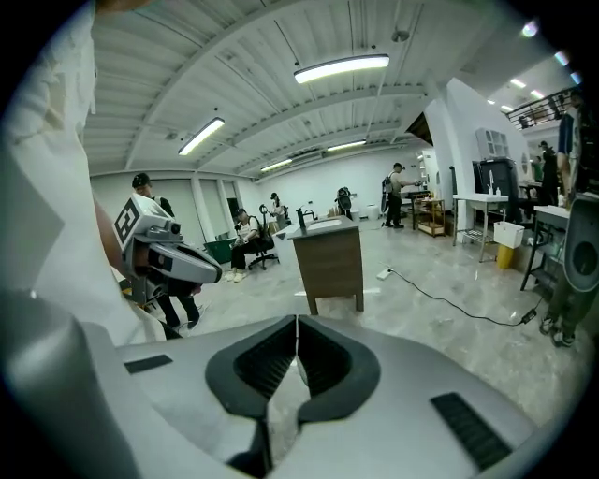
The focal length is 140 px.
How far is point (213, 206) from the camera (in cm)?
391.0
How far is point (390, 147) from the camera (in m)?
3.613
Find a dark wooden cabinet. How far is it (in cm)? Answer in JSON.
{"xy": [329, 267], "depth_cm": 100.7}
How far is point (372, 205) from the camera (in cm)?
446.5
